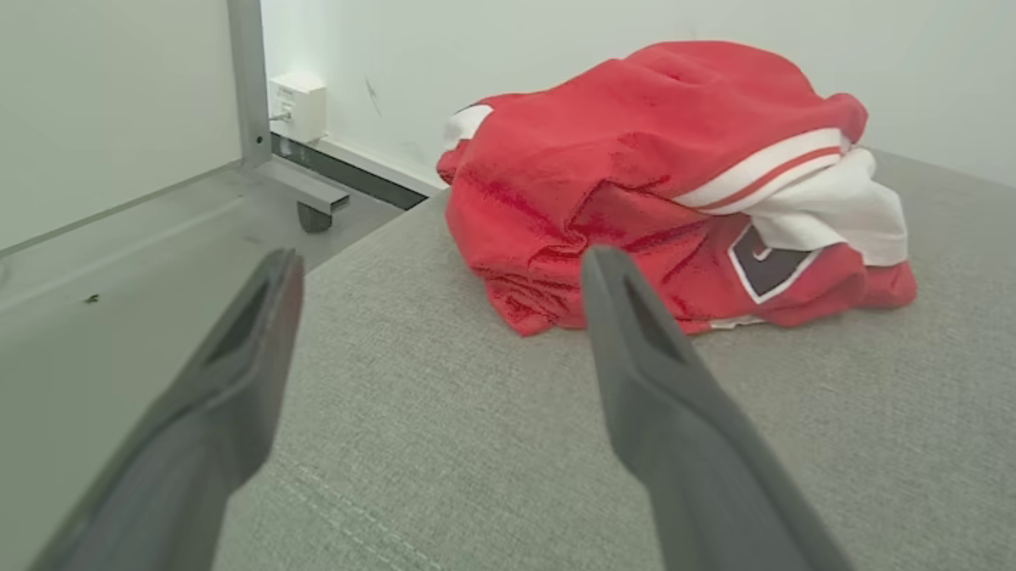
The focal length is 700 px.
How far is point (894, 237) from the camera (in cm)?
30.2
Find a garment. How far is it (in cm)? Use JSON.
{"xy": [679, 158], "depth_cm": 28.4}
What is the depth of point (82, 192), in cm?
86.4
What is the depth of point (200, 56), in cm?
93.8
